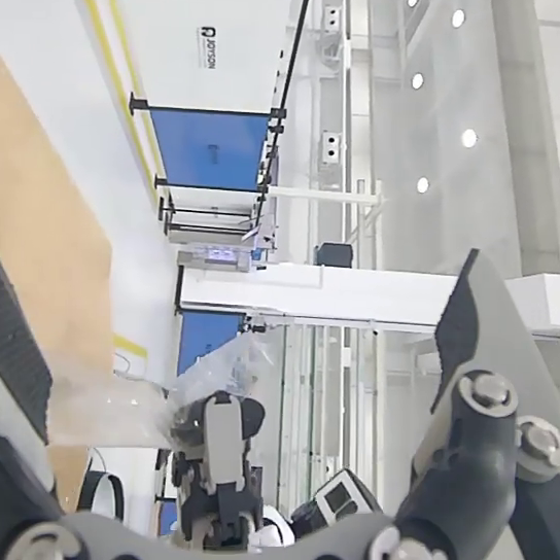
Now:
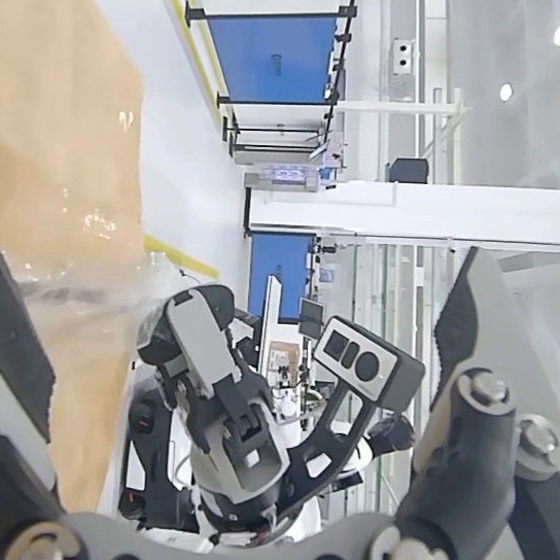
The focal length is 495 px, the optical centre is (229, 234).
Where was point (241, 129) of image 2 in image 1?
[177, 209]
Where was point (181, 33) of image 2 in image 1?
[124, 120]
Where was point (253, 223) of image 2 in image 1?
[185, 301]
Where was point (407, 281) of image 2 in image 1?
[334, 361]
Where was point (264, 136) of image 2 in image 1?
[198, 217]
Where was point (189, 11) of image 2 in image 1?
[134, 102]
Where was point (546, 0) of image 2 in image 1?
[455, 106]
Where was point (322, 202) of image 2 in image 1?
[253, 282]
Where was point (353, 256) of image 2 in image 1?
[282, 336]
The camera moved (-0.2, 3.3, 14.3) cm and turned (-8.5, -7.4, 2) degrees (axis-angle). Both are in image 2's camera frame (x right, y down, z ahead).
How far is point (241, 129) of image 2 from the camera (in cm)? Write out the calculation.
In image 1: (177, 209)
Lens distortion: small
Without the rotation = (177, 209) rotated by (8.5, 7.4, -2) degrees = (239, 135)
Disparity in y = 135 - 129 = 6 px, too small to triangulate
Depth ≈ 571.1 cm
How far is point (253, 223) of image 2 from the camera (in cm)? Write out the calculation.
In image 1: (185, 301)
Lens distortion: small
Without the rotation = (185, 301) rotated by (8.5, 7.4, -2) degrees = (250, 227)
Disparity in y = 227 - 223 = 4 px, too small to triangulate
Depth ≈ 645.9 cm
